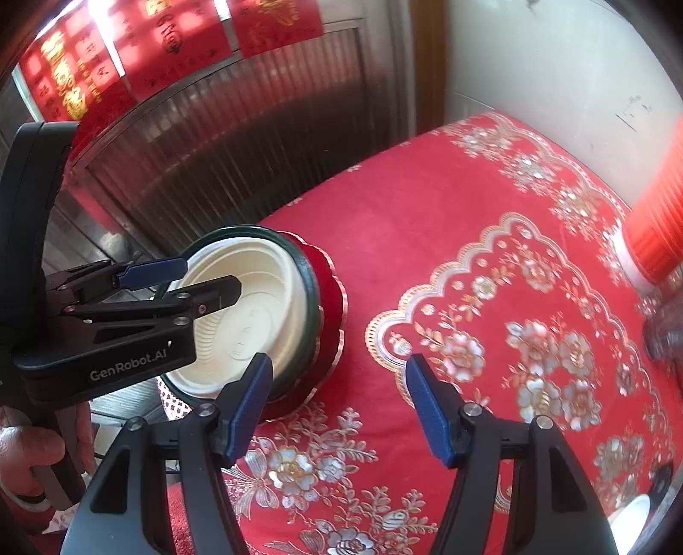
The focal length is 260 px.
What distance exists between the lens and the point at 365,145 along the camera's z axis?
596mm

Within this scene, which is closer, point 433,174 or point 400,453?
point 400,453

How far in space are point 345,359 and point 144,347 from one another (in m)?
0.189

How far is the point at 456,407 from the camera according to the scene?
7.8cm

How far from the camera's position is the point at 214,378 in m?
0.199

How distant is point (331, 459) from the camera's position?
198mm

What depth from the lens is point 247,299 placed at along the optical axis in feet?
0.783

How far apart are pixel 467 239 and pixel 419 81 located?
0.488 meters

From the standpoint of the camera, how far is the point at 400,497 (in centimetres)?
17.2

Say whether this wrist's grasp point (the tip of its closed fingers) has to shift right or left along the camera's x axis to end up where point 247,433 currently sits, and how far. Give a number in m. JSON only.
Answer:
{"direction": "left", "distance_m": 0.033}

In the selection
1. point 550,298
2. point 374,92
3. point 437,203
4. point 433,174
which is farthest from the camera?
point 374,92

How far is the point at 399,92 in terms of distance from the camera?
0.506 meters

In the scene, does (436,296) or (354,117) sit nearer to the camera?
(436,296)

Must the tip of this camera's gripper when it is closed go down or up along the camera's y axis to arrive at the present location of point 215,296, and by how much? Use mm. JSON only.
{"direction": "up", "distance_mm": 32}

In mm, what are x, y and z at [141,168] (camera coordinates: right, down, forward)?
(-351, -214, 332)

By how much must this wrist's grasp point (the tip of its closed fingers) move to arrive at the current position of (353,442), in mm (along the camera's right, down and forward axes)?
(12, 99, 73)

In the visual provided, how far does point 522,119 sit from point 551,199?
0.908ft

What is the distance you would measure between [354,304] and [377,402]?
9.9 centimetres

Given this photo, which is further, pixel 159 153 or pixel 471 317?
pixel 159 153

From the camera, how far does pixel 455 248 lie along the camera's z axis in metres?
0.273

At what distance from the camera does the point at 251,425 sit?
0.274ft

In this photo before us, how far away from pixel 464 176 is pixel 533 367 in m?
0.272

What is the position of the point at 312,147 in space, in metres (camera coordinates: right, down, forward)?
(-0.059, -0.315, 0.526)

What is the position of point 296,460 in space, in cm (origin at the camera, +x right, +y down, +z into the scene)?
(-3.9, 15.7, 20.2)

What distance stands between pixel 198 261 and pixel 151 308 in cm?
15.0

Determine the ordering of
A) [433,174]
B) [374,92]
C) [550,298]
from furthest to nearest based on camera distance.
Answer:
[374,92] → [433,174] → [550,298]

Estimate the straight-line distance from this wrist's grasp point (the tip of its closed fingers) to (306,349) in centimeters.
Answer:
5.9
